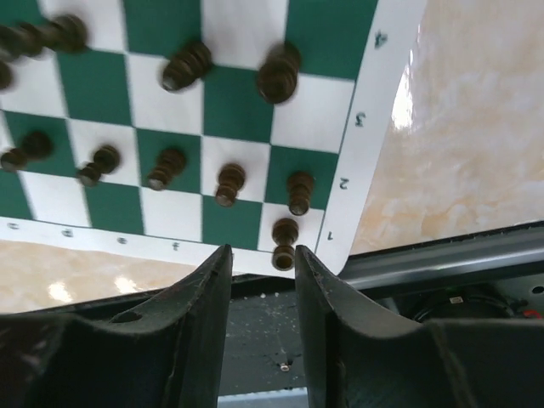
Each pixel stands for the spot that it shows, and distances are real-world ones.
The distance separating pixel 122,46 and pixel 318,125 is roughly 0.102m.
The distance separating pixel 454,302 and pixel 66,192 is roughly 0.252m.
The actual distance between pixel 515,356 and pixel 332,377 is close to 0.047m.
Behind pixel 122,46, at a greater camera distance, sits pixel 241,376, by 0.133m.
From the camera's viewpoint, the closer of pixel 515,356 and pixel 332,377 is pixel 515,356.
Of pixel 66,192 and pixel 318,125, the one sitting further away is pixel 66,192.
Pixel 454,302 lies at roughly 0.208m from the camera.
